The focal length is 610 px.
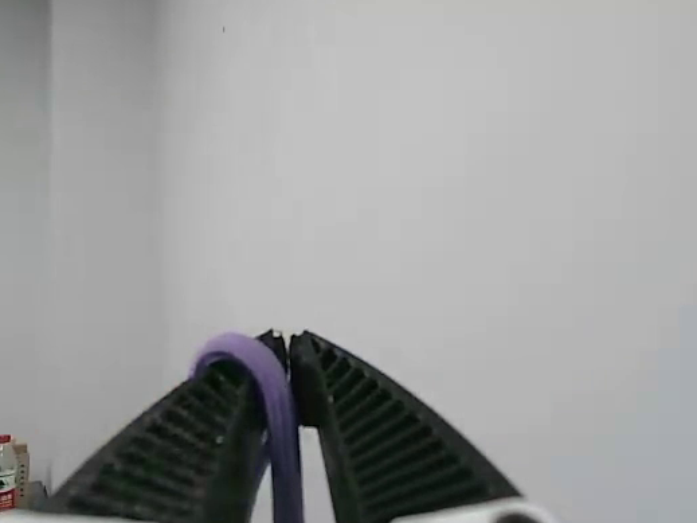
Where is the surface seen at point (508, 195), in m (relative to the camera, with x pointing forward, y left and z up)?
(0.614, -0.160, 0.066)

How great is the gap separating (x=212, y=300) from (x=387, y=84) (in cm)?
73.0

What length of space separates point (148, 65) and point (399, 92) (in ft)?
3.794

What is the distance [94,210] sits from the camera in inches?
63.61

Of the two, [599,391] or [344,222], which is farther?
[344,222]

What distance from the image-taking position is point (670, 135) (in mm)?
474

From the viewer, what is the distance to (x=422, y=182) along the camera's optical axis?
73.1 cm

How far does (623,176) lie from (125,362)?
1434mm

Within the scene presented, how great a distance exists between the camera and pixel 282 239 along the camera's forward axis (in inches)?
41.57

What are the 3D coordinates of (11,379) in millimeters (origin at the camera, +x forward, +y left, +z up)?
(1635, 913, -320)

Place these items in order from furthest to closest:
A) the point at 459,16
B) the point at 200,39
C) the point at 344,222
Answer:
the point at 200,39 > the point at 344,222 > the point at 459,16

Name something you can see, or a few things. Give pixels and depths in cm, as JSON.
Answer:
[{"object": "small bottle", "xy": [3, 468], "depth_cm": 149.8}, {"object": "pale wall", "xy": [470, 118], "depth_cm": 65.8}]

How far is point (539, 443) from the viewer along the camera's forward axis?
589 mm

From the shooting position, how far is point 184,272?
4.919 feet

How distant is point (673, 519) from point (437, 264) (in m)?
0.332

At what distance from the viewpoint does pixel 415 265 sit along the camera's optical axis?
0.744 meters

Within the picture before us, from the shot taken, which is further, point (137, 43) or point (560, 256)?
point (137, 43)

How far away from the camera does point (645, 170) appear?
0.493 meters
